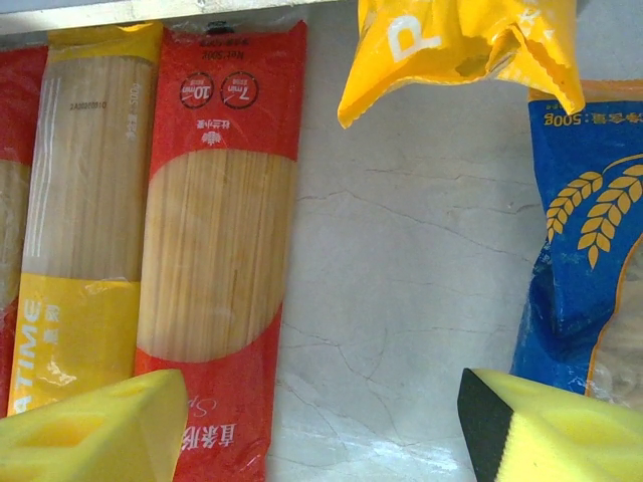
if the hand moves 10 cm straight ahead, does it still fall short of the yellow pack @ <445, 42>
no
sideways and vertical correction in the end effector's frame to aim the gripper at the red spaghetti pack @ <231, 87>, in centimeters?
4.7 cm to the left; 5.4 cm up
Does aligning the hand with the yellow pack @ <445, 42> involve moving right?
yes
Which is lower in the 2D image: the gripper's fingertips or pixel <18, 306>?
the gripper's fingertips
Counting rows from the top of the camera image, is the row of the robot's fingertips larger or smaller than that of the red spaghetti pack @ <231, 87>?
larger
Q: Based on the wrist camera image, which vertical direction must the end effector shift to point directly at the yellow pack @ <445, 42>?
up
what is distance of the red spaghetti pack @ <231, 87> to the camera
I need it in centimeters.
20.8 cm
